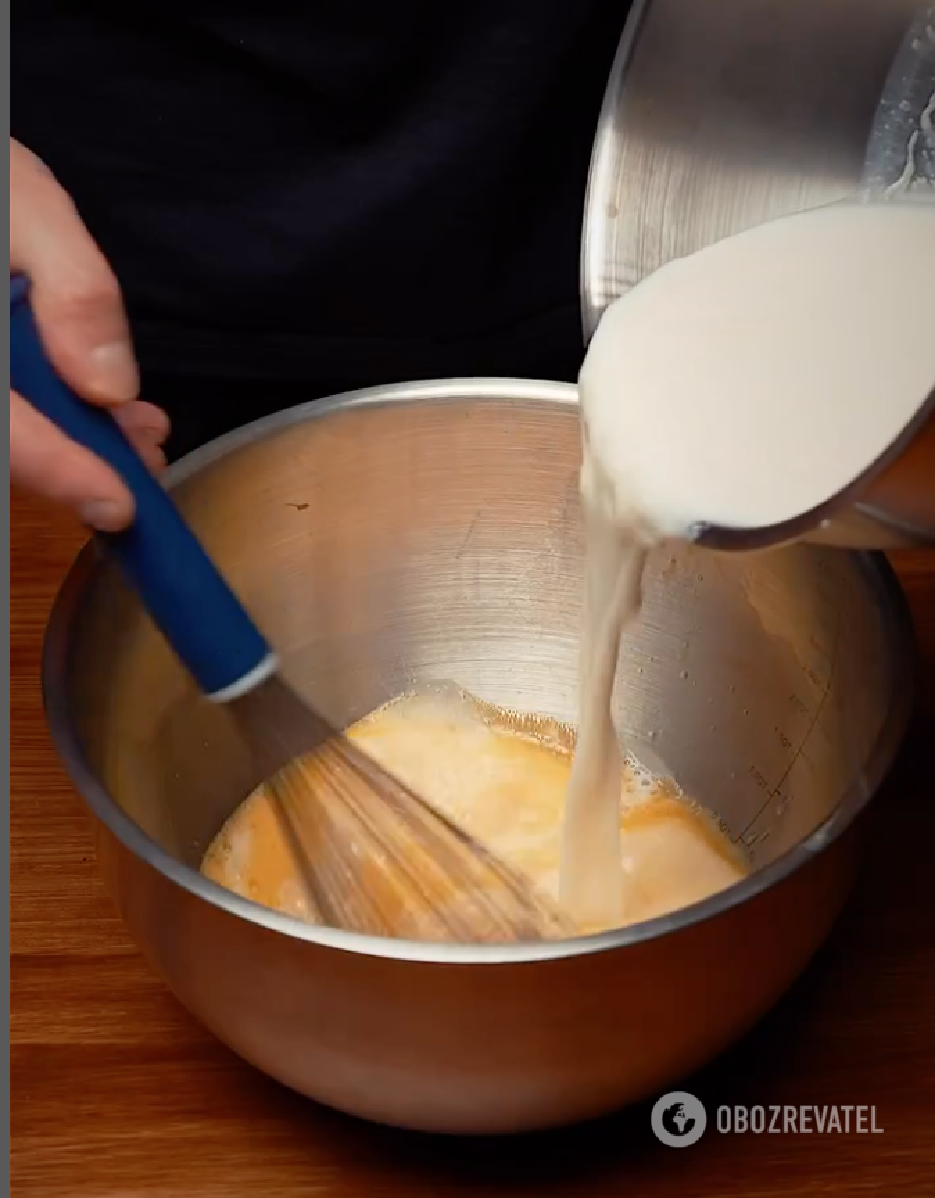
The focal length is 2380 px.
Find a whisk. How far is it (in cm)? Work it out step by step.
Location: (287, 742)
Endpoints: (10, 282), (465, 942)
Span in pixels = √((465 - 10)² + (942 - 282)²) = 802 px
Real span ≈ 23.0 cm
Depth = focal length · real span / span in pixels = 2380 · 23.0 / 802 = 68.3 cm
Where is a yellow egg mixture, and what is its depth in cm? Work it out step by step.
Location: (497, 810)
Endpoints: (251, 797), (726, 839)
Span in pixels = √((726 - 251)² + (839 - 797)²) = 477 px
Real span ≈ 15.1 cm
Depth = focal length · real span / span in pixels = 2380 · 15.1 / 477 = 75.3 cm
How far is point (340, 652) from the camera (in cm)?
77.6
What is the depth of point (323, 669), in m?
0.78
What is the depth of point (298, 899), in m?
0.71
